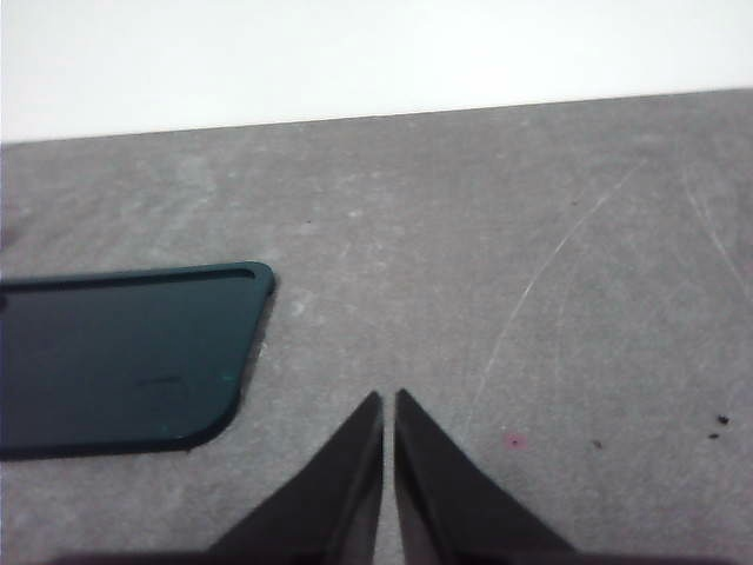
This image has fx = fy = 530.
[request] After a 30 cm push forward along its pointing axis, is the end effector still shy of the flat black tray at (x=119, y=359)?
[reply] no
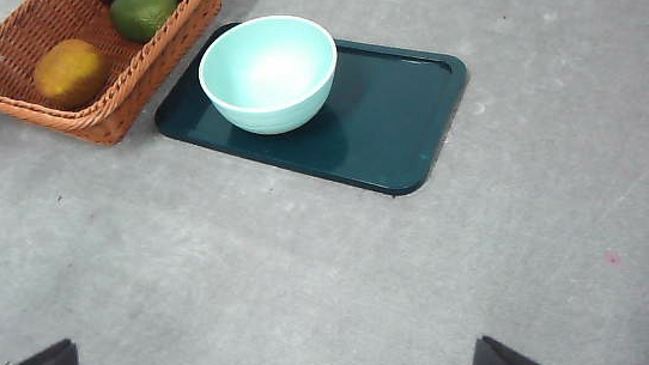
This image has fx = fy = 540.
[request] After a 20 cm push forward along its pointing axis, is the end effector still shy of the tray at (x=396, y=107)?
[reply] yes
